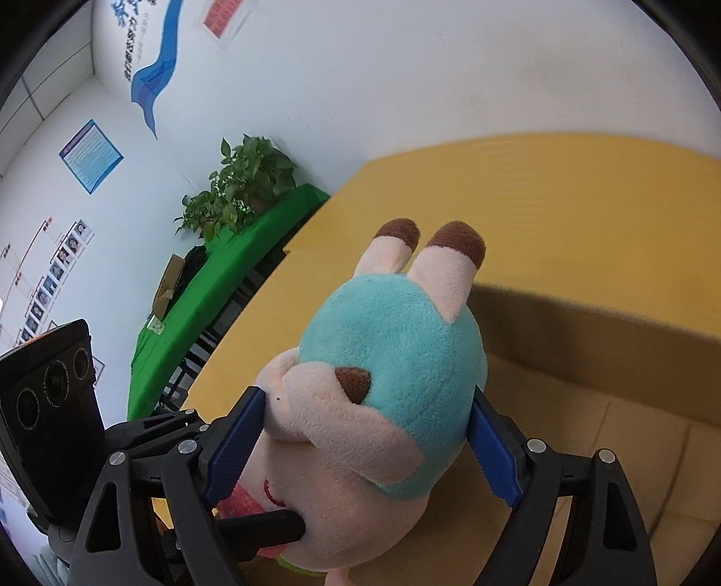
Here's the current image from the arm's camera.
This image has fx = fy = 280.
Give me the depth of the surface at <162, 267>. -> 180.4cm or so.
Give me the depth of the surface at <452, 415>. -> 9.0cm or so.
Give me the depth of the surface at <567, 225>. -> 23.4cm or so.
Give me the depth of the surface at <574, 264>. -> 20.5cm or so.
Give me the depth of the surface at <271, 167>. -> 87.3cm or so.
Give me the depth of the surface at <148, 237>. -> 167.5cm or so.
